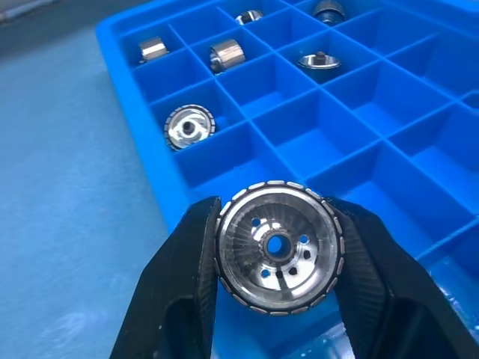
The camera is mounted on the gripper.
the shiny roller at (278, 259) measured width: 3.4 cm
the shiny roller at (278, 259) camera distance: 8.3 cm
